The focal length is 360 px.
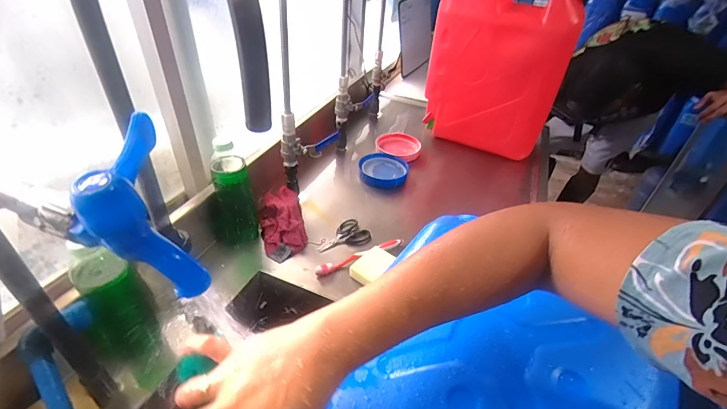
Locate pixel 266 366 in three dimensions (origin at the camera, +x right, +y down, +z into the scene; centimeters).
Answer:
(-7.5, 12.5, 28.1)

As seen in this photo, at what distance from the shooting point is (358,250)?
0.707m

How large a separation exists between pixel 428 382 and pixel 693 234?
23.5cm

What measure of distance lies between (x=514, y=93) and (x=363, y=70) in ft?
1.574

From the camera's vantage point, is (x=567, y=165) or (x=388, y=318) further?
(x=567, y=165)

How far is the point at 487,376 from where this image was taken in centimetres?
33.9

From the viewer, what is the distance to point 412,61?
1.456 m

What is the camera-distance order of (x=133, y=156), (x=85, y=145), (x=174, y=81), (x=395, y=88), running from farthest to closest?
1. (x=395, y=88)
2. (x=174, y=81)
3. (x=85, y=145)
4. (x=133, y=156)

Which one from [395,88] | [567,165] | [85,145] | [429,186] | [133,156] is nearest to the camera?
[133,156]

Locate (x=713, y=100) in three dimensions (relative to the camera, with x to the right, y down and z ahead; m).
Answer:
(1.039, -0.310, 1.083)

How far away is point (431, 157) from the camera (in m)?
0.961

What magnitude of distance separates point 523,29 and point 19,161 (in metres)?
0.920

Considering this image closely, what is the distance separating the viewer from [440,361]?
0.355 meters

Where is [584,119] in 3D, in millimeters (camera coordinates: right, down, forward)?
(813, -314, 1342)

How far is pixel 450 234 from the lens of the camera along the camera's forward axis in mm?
323

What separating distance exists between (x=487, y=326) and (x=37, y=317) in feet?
1.491

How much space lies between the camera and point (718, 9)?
6.517ft

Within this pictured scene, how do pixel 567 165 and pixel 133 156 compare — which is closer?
pixel 133 156

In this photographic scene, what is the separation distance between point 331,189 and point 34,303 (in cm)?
56.8

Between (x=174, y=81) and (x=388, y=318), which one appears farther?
(x=174, y=81)

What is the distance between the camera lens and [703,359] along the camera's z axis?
0.210 m

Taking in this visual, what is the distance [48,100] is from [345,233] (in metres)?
0.497

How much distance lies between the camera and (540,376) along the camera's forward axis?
1.107ft
